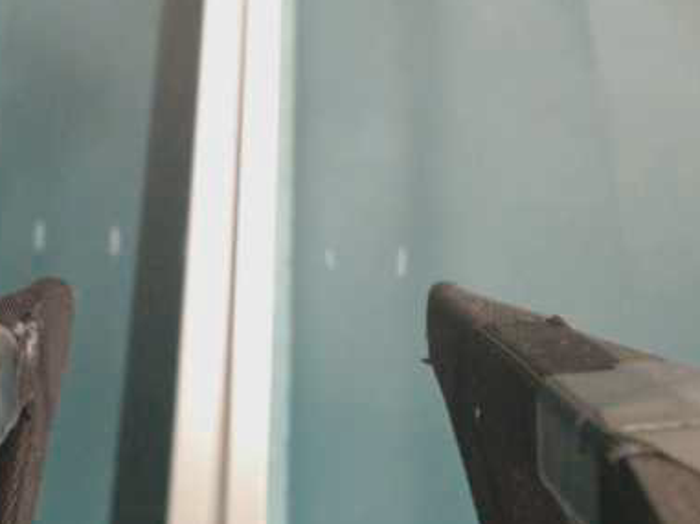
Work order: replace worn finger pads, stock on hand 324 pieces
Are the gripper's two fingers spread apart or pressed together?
The two fingers are spread apart.
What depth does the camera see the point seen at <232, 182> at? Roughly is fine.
47 centimetres
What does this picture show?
Two dark, worn gripper fingers are in front of a smooth blue-green surface crossed by a pale strip with a dark band beside it.
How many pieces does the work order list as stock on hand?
324 pieces
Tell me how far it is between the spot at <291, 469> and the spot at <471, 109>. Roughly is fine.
20 centimetres
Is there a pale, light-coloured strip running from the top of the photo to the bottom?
Yes, there is.
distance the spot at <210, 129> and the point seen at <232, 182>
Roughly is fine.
3 centimetres
